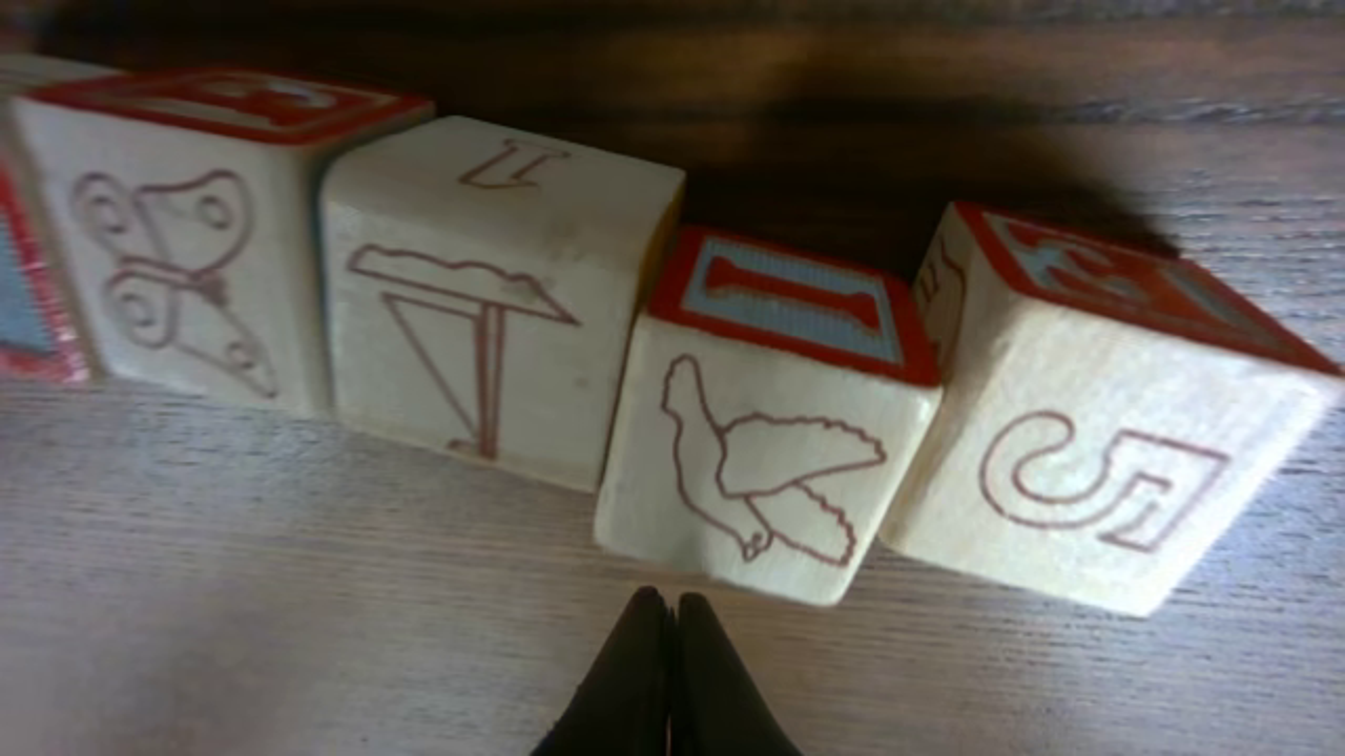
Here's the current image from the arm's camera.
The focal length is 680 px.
Side to side, the width of the bird block seen at column 782, row 389 is about 2.8 cm.
The distance separating the bird block seen at column 782, row 389 and the red-lettered wooden cube seen at column 179, row 154 is roughly 6.0 cm.
The distance from the camera to the bird block seen at column 782, row 389 is 6.4 cm.
